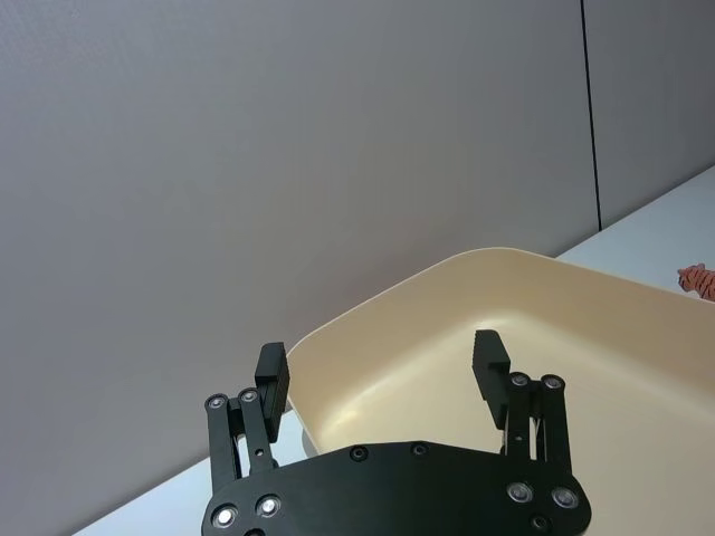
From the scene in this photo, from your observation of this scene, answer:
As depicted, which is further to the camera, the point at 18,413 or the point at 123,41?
the point at 18,413

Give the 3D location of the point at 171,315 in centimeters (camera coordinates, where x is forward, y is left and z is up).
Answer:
(34.6, 14.8, -4.3)

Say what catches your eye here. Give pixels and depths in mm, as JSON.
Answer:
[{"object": "box", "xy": [492, 256], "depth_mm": 421}]

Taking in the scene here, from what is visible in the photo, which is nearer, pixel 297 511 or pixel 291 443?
pixel 297 511

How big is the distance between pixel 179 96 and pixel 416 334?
0.28 m

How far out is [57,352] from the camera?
314mm

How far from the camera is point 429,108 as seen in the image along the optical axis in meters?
0.41

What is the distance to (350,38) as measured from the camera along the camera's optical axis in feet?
1.17

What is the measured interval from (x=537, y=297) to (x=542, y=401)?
270mm

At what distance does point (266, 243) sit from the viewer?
1.210 feet

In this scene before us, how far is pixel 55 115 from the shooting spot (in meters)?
0.28

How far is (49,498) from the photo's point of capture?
337 mm

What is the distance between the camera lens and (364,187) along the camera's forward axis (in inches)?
15.72

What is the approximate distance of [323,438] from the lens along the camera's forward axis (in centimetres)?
36.2

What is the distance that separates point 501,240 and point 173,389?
0.37 metres

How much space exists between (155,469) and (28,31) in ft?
1.10

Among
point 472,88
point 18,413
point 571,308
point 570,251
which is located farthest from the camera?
point 570,251

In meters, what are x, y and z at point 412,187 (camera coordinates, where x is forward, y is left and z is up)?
(0.424, -0.051, 0.071)
